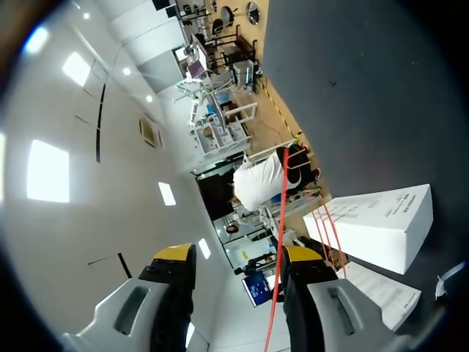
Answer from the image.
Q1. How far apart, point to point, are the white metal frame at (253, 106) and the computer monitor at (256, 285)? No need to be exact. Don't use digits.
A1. one hundred twenty-six inches

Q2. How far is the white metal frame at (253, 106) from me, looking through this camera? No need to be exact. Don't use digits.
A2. one hundred ten inches

